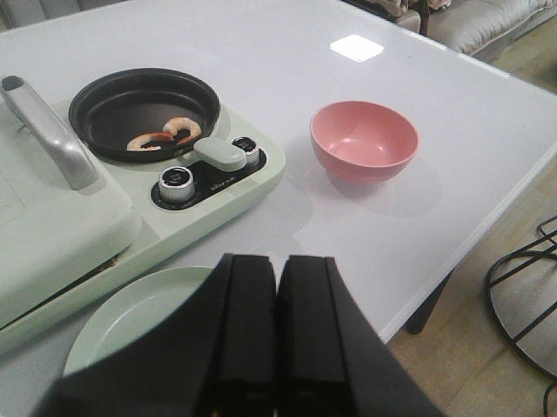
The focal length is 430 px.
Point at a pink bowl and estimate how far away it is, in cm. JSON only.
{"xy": [364, 142], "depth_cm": 58.0}
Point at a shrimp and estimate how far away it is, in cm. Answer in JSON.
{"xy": [175, 125], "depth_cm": 49.4}
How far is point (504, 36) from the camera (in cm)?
202.4
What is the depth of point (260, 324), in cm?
8.5
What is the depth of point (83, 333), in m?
0.356
